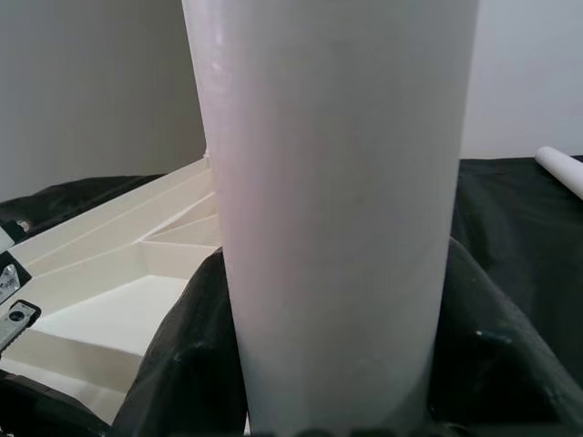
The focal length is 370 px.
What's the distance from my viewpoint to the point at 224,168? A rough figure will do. about 0.06 m
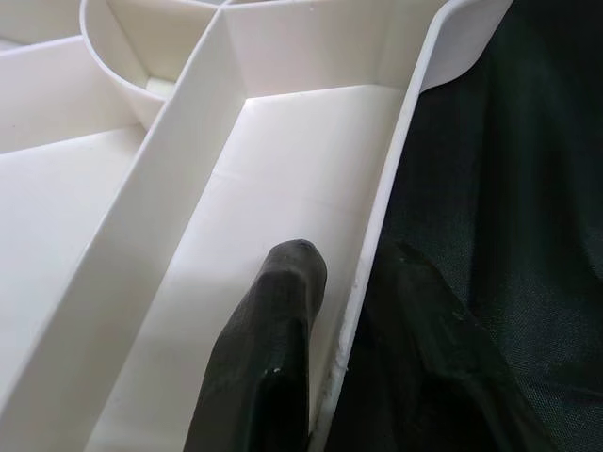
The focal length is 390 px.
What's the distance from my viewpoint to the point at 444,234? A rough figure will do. about 0.13 m
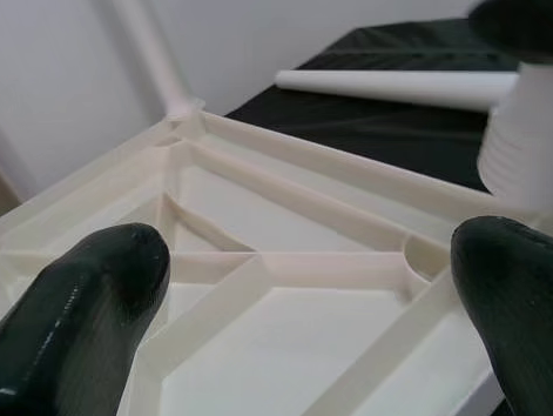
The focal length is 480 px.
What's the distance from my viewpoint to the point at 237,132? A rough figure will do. about 0.43 m
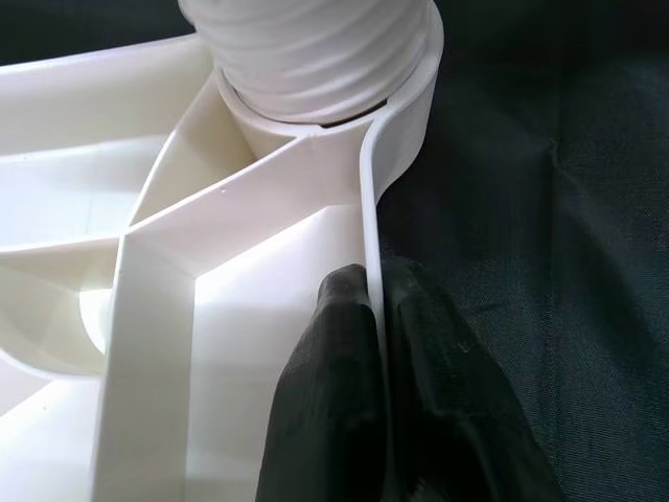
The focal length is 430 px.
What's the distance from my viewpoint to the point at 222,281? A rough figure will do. about 0.14 m
